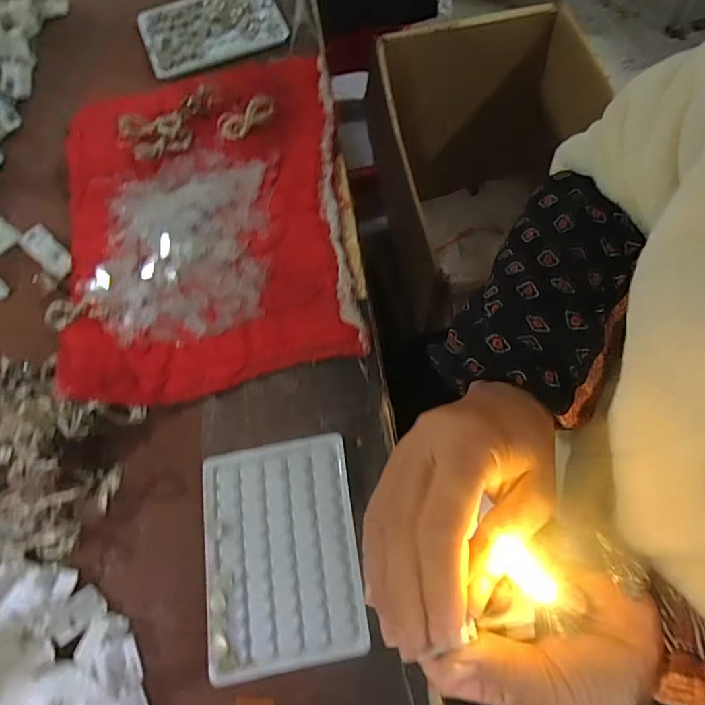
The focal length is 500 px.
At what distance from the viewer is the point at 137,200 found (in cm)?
43.5

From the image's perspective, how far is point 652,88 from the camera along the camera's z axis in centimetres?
26.0

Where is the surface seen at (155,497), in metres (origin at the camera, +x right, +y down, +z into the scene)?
(-0.126, 0.096, 0.356)

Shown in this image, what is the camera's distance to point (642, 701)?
0.663 feet

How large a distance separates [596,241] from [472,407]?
14.2 cm

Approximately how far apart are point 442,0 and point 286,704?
0.98 m

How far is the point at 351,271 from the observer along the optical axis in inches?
15.45

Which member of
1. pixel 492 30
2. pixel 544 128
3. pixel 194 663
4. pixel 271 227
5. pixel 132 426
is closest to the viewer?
pixel 194 663

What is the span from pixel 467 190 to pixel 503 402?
3.176 feet

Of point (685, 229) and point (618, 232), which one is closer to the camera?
point (685, 229)

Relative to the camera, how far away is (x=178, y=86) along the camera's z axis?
48.6 centimetres

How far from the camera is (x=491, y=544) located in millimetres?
214

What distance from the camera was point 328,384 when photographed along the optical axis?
36.3 cm

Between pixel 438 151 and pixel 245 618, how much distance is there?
0.94 m

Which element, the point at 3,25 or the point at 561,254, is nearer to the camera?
the point at 561,254

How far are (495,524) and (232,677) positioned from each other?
190 millimetres

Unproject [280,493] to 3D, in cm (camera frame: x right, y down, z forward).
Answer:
(-4.3, 9.2, 34.1)

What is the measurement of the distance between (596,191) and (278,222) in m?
0.24

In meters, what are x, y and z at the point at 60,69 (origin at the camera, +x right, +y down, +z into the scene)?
(-0.279, -0.281, 0.532)

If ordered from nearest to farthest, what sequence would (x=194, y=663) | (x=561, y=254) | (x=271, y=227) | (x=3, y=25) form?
(x=561, y=254)
(x=194, y=663)
(x=271, y=227)
(x=3, y=25)

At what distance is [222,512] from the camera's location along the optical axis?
1.120 ft

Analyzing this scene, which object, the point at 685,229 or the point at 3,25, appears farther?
the point at 3,25

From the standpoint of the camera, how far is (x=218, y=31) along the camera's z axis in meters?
0.51
